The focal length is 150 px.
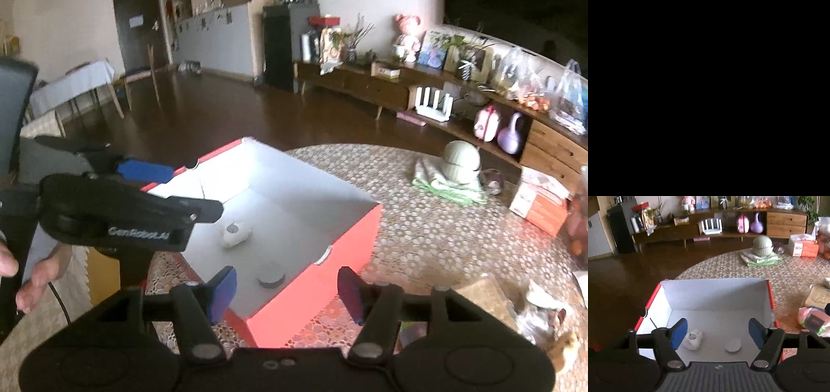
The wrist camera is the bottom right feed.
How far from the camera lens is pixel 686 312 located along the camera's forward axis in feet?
1.41

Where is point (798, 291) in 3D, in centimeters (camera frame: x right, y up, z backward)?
(29.0, 0.3, -41.5)

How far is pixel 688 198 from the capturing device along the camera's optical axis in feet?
5.60

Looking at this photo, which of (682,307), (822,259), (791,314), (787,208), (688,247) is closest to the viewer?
(791,314)

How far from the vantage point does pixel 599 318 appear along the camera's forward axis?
4.123ft

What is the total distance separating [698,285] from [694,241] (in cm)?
188.4

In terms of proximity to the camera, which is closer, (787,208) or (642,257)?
(787,208)

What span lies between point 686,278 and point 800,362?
0.54 meters

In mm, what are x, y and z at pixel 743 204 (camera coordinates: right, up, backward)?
(396, 1044, -1458)

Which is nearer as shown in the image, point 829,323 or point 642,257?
point 829,323

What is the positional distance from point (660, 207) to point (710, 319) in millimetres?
2240

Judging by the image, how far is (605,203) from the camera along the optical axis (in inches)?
72.18

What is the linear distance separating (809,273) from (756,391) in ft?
1.90

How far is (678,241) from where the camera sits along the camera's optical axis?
223.6 cm

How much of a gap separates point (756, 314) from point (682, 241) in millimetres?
2090

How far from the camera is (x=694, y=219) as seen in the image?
1.77 metres

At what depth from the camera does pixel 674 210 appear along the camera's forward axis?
1934 millimetres

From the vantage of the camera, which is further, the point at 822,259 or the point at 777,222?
the point at 777,222

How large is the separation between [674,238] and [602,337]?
61.50 inches

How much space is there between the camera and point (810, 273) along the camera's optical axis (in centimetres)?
47.1

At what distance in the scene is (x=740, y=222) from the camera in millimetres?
1576

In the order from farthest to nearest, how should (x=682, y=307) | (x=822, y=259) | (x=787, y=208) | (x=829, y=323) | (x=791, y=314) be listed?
(x=787, y=208)
(x=822, y=259)
(x=682, y=307)
(x=791, y=314)
(x=829, y=323)

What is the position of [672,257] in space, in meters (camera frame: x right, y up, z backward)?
(-0.479, 0.473, -1.863)
